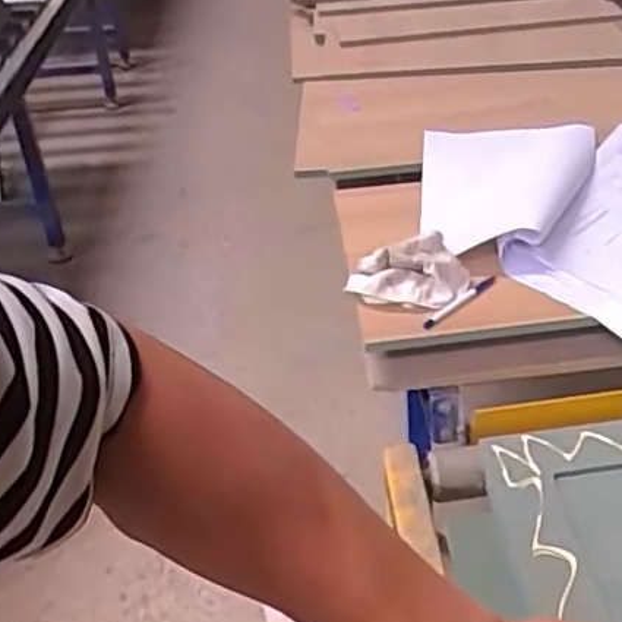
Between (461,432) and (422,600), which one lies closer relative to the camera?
(422,600)

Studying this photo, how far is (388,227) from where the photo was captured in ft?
4.14

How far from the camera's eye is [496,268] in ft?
3.71

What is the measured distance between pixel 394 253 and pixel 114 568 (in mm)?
896

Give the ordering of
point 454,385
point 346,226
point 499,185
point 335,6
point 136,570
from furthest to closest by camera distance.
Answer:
point 335,6, point 136,570, point 499,185, point 346,226, point 454,385

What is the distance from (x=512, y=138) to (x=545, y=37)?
0.65 m

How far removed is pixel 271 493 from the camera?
37.4cm

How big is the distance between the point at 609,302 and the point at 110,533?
106.7 centimetres

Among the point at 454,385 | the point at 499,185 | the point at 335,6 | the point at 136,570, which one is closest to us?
the point at 454,385

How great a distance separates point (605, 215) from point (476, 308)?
1.017 ft

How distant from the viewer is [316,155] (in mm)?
1474

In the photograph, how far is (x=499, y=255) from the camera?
44.51 inches

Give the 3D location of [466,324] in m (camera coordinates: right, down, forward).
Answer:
(0.206, 0.017, 1.083)

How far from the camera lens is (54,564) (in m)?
1.60

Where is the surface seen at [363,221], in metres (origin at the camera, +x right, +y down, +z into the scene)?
(0.083, -0.138, 1.272)

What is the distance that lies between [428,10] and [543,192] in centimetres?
100.3

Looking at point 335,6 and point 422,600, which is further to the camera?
point 335,6

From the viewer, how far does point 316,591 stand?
36.9cm

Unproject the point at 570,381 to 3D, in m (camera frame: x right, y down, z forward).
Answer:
(0.337, 0.091, 1.051)

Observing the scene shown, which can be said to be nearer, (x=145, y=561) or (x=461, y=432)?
(x=461, y=432)

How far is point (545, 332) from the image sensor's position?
1069 mm

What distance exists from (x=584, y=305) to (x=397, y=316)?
0.802ft

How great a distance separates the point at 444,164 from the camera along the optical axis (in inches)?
57.59
